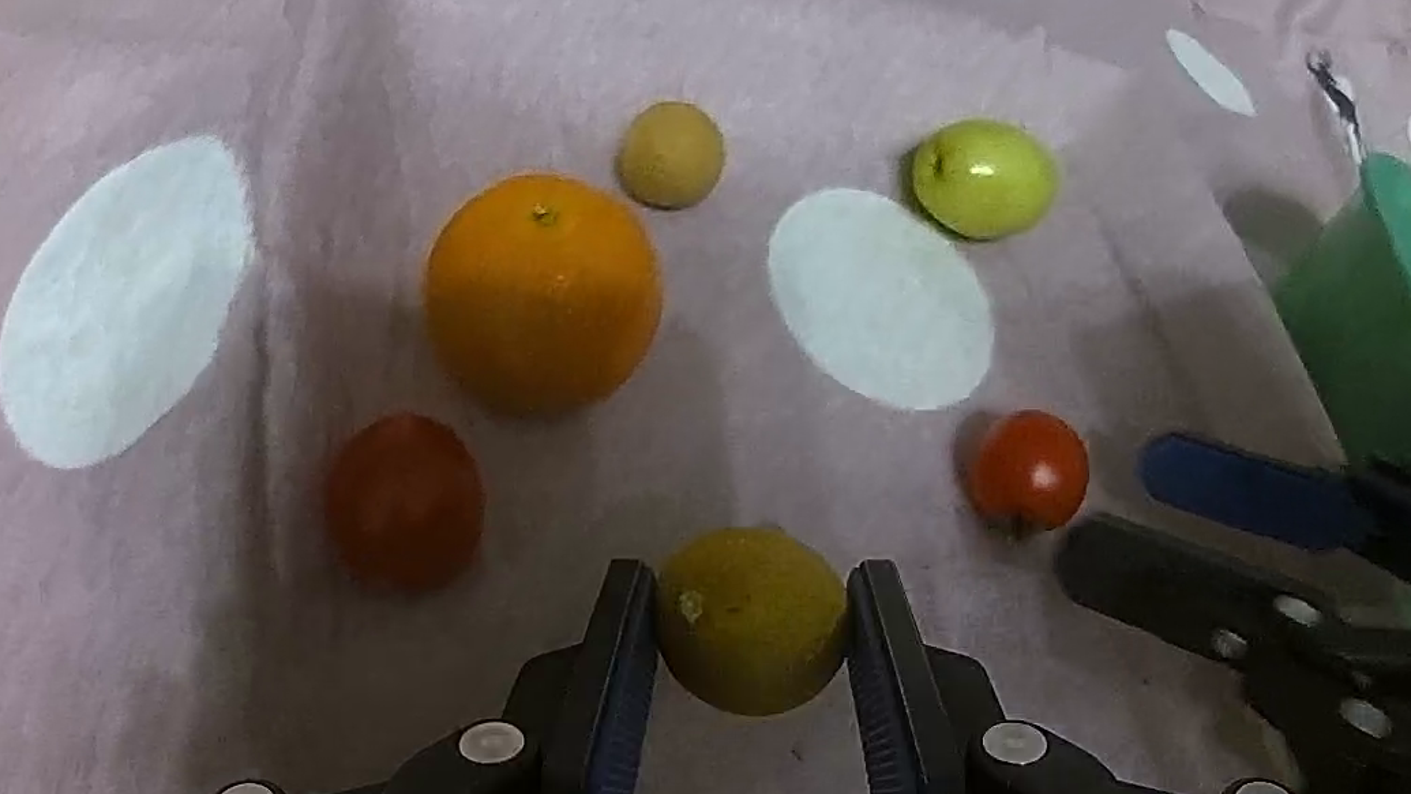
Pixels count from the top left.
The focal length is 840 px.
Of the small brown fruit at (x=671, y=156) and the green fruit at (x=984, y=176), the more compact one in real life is the small brown fruit.
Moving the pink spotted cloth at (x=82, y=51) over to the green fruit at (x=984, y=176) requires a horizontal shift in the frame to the right.
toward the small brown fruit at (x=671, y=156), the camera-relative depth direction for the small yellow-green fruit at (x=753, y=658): farther
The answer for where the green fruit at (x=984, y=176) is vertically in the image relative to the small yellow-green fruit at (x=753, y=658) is up.
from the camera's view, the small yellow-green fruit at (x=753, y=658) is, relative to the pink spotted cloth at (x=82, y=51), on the right.
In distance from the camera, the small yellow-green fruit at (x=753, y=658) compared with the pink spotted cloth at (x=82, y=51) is closer.
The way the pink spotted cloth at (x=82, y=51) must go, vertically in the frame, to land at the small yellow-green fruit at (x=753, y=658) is down.
